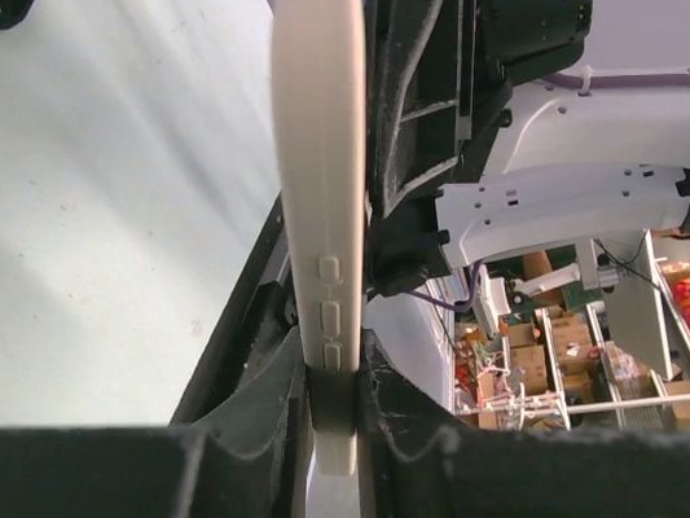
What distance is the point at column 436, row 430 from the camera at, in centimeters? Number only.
7.3
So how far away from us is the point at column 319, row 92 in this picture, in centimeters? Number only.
6.5
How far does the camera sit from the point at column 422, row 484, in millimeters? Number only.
45
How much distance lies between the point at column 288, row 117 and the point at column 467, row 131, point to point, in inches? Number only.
6.7
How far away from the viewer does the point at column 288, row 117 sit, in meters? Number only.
0.067
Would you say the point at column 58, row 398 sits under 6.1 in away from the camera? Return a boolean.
False
